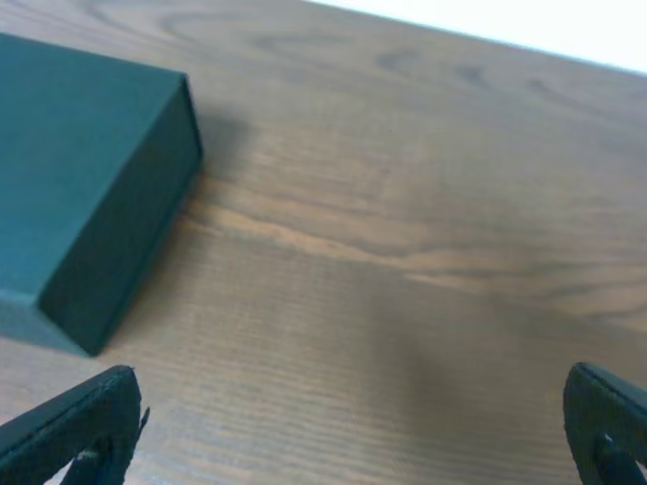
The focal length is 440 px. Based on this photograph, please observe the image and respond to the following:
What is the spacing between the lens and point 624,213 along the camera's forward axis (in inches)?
14.78

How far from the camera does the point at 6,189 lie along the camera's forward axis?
245mm

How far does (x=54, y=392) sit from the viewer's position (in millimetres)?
269

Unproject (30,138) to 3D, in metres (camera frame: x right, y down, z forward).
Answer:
(-0.173, -0.062, 0.265)

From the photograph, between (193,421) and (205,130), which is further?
(205,130)

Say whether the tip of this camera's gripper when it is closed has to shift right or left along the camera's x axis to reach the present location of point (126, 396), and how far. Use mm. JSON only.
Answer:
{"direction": "left", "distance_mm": 46}

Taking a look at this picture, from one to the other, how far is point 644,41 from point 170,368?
23.15 inches

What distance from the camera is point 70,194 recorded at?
0.247 m

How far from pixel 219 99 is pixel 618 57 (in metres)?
0.460

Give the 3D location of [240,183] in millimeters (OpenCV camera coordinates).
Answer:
(-68, -48, 364)

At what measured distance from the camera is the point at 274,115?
411 millimetres

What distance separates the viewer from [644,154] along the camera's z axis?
0.419 m

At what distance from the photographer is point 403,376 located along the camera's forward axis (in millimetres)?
286

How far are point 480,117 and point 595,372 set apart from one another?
39.3 centimetres

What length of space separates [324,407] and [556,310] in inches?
7.36

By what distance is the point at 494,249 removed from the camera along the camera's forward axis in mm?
344

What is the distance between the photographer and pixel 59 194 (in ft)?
0.809

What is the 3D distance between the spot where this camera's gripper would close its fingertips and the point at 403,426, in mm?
197

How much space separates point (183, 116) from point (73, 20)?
25.4 centimetres

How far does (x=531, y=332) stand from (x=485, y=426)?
0.259ft

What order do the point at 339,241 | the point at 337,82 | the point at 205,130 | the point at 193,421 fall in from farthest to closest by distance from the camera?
the point at 337,82, the point at 205,130, the point at 339,241, the point at 193,421

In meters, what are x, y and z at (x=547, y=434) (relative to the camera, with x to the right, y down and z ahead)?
(0.143, 0.123, 0.270)

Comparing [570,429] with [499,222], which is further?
[499,222]

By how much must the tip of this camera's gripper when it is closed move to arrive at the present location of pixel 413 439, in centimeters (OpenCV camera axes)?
(5.1, 8.7, 17.0)

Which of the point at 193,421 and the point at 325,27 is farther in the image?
the point at 325,27

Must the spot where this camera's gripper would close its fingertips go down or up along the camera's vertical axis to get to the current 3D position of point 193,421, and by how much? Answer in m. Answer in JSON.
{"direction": "down", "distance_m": 0.072}

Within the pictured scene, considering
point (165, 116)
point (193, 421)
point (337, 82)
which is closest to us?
point (193, 421)
